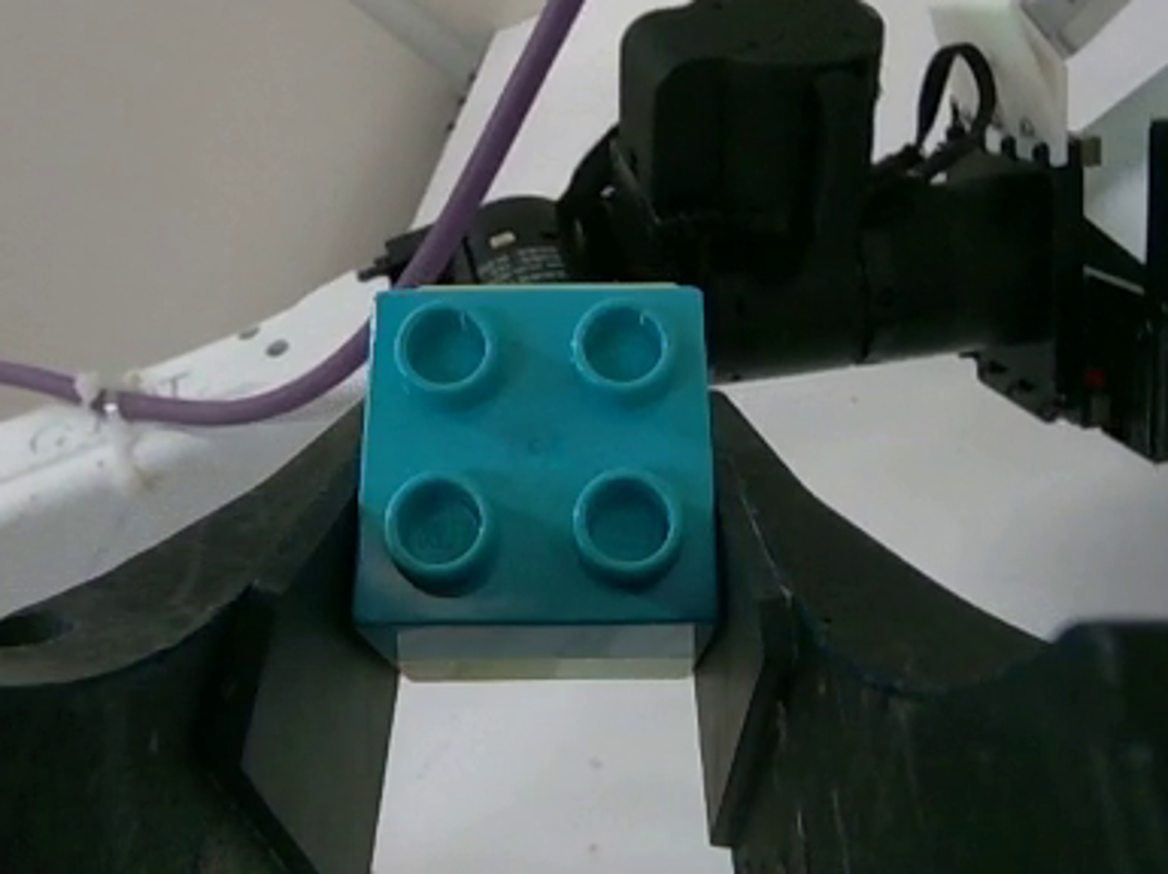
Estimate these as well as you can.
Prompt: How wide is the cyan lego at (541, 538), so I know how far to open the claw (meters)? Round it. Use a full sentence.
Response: The physical width of the cyan lego at (541, 538) comes out to 0.03 meters.

